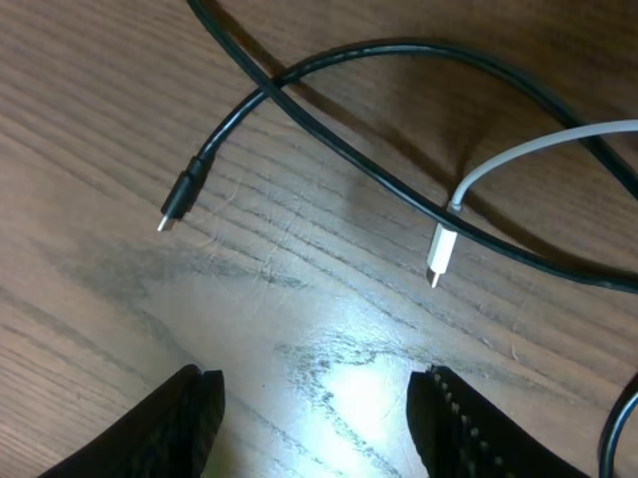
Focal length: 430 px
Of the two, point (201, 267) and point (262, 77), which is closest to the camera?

Point (262, 77), it seems.

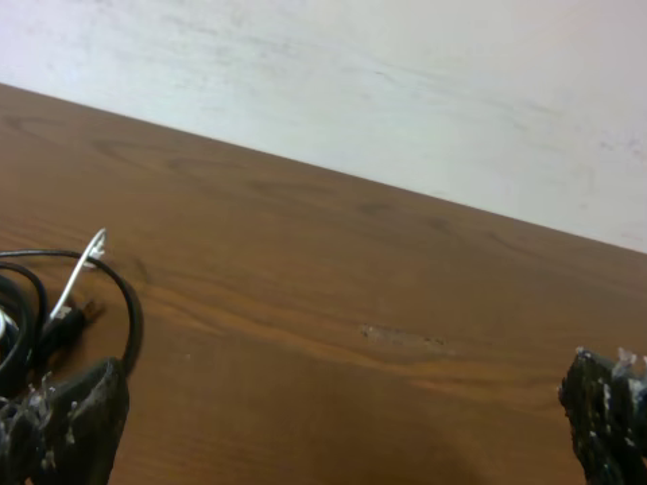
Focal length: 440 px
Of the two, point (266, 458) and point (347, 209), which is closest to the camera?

Point (266, 458), it seems.

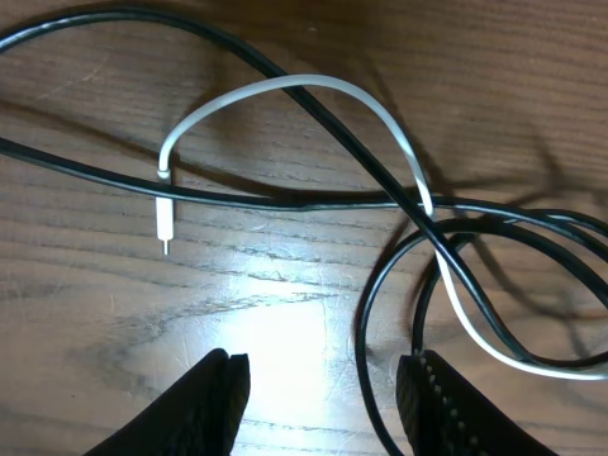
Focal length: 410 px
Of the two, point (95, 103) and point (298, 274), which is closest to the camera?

Point (95, 103), it seems.

